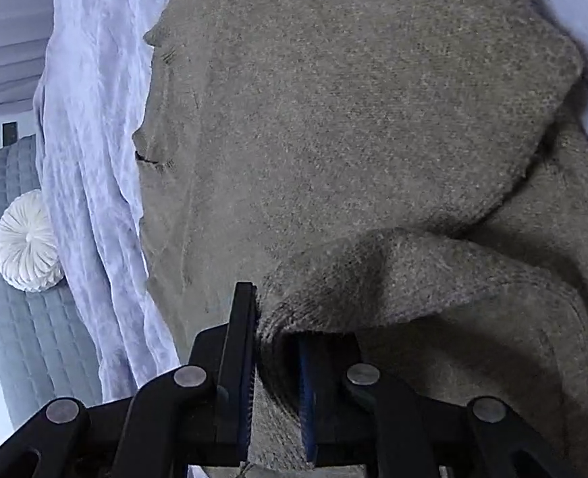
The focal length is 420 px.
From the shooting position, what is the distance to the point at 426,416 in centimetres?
7.7

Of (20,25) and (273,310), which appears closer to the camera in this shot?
(273,310)

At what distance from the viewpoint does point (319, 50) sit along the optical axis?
123 mm

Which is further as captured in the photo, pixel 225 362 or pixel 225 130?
pixel 225 130

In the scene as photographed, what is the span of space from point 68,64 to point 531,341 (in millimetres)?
1126

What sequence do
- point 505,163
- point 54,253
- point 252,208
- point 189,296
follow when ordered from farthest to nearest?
point 54,253 > point 189,296 > point 252,208 > point 505,163

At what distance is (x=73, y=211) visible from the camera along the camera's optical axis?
103.0 centimetres

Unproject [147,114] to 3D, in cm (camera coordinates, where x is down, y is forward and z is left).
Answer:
(-10.2, 32.0, 12.2)

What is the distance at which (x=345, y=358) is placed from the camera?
0.302 feet

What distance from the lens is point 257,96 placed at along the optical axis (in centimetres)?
16.0

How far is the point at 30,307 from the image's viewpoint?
1245 mm

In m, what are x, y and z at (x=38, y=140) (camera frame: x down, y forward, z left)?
(-0.359, 1.357, 0.982)

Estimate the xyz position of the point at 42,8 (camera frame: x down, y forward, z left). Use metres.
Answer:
(-1.005, 1.403, 1.123)

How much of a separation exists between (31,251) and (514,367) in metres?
1.441

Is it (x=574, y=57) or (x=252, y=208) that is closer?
(x=574, y=57)

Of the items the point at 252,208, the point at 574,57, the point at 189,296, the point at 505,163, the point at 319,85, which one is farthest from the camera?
the point at 189,296

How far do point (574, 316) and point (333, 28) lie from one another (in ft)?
0.339

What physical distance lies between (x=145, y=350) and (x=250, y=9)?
2.272ft

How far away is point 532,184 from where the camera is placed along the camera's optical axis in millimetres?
84

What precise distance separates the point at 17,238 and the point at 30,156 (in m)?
0.474

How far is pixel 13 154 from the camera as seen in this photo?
1511 mm

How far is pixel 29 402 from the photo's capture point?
1121 mm

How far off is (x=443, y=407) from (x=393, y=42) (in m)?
0.088
